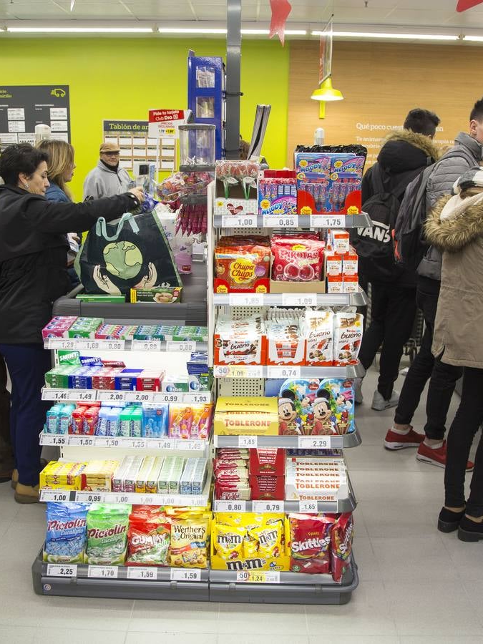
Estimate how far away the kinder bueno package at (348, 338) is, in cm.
266.2
